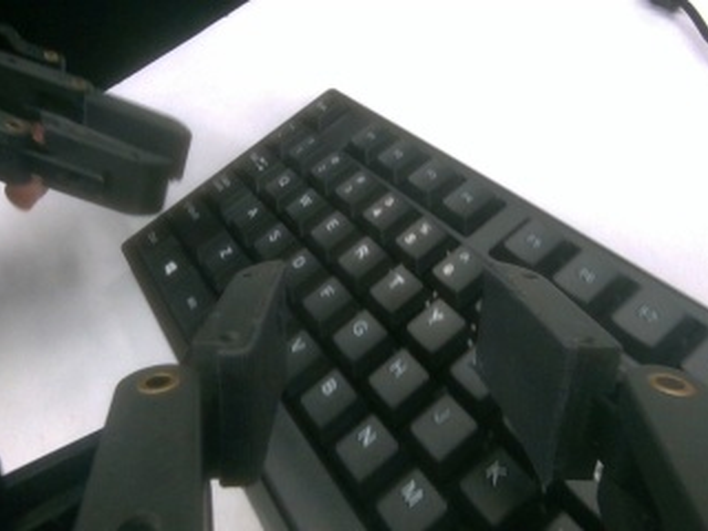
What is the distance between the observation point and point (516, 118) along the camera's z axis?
218mm

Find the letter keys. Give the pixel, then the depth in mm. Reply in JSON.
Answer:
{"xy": [370, 251], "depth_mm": 167}

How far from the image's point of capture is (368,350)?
14.6cm

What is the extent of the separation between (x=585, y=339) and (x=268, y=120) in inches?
9.27

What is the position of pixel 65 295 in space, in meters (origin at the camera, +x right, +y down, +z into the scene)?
(-0.140, 0.015, 0.229)

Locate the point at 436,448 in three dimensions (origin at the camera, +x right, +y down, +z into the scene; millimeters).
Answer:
(21, 47, 124)

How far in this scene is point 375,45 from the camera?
288mm

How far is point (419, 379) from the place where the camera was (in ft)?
0.447

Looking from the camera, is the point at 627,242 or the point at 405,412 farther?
the point at 627,242

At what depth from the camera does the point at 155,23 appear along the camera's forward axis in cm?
40.6

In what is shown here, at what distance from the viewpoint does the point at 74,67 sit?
398mm

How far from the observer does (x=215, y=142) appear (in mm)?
271

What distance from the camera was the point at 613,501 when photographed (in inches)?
2.66

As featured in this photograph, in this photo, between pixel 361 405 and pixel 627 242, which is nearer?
pixel 361 405

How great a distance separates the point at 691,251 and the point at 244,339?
15.6cm

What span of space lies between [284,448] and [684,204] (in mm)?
158

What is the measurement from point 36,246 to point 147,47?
23.4 centimetres

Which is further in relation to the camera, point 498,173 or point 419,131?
point 419,131
